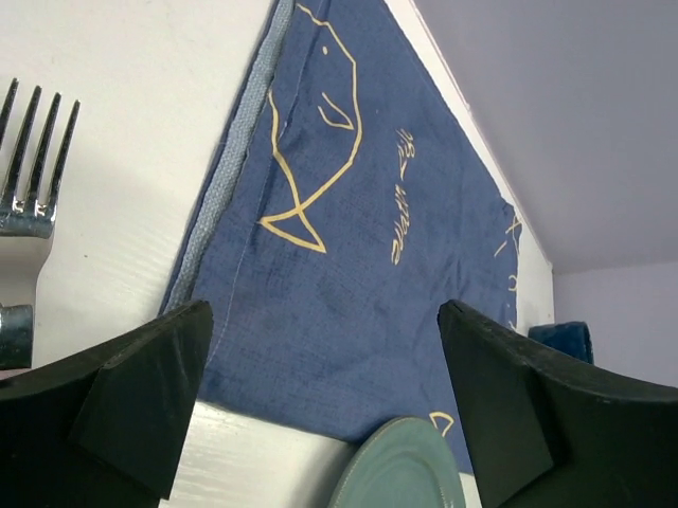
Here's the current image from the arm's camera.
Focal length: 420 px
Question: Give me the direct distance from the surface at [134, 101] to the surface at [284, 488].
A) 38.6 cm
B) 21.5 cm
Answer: B

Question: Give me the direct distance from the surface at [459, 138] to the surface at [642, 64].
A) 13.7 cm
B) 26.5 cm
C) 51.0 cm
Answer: B

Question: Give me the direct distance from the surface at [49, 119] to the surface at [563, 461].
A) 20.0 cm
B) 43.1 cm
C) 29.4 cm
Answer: A

